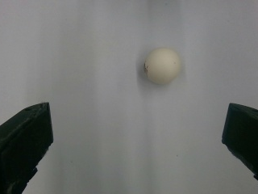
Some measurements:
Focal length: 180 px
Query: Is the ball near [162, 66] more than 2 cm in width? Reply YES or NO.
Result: YES.
